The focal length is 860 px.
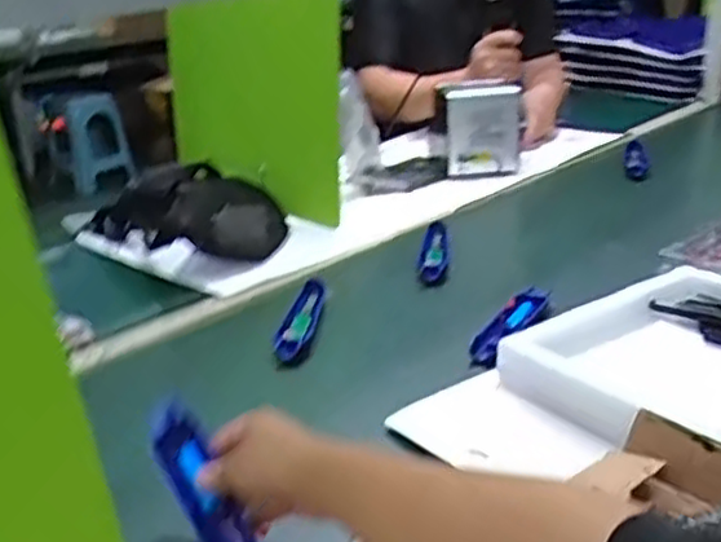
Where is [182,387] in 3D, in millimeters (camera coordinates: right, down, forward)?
(-181, 118, 867)

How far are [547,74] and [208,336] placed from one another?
3.369 feet

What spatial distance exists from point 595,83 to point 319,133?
797 mm

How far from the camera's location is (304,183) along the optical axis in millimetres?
1253

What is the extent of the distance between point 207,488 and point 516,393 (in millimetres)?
296

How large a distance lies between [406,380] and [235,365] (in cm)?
18.0

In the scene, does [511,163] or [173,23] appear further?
[511,163]

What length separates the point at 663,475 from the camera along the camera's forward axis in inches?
24.12

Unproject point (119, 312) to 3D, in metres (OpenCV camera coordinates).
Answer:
(-0.302, 0.052, 1.069)

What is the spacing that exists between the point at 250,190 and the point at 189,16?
0.246 meters

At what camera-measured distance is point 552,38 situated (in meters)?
1.838

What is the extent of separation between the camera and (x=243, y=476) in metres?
0.542

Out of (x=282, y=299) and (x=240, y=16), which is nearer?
(x=282, y=299)

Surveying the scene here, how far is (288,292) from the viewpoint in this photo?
37.65 inches

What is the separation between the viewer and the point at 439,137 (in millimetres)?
1554

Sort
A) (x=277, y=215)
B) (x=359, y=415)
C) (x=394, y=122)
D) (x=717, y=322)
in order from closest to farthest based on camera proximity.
(x=717, y=322) < (x=359, y=415) < (x=277, y=215) < (x=394, y=122)

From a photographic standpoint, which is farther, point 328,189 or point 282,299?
point 328,189

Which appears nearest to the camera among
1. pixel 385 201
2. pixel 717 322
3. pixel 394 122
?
pixel 717 322

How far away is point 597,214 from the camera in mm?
1227

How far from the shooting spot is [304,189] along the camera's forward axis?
126.4 cm

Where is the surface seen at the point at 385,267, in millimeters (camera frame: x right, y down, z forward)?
(31, -5, 1064)

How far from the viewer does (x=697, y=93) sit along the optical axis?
170.6 cm

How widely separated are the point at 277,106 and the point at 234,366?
0.442 meters
